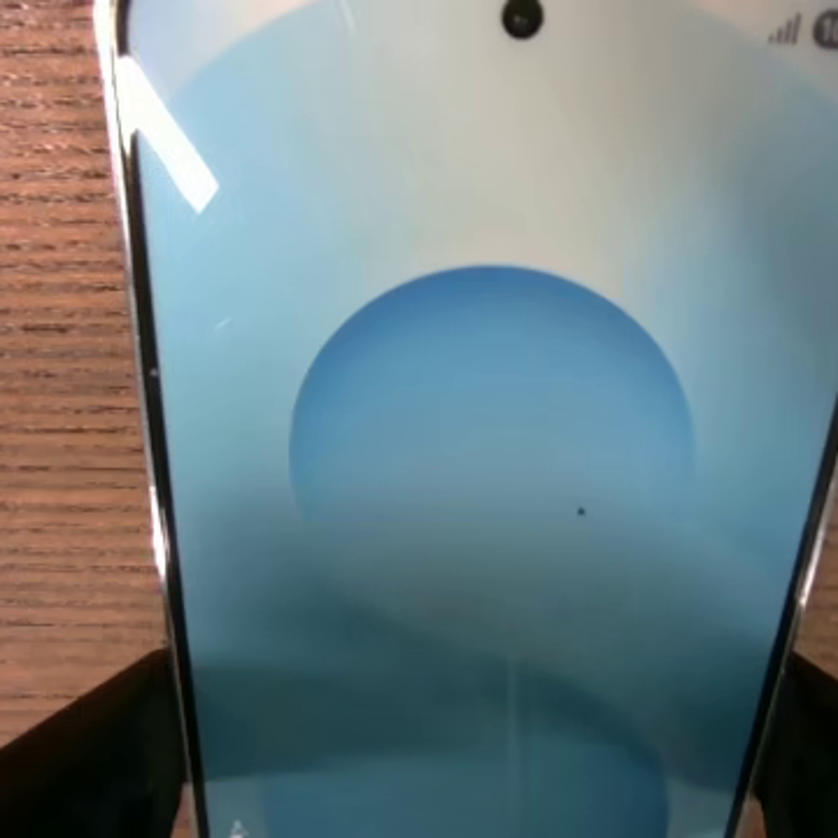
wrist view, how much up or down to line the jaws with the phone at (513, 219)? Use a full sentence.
The tool-frame vertical offset from the gripper line to the phone comes out to 57mm up.
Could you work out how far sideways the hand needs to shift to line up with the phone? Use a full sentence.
To be in line with the phone, the fingertips should slide 5mm right.
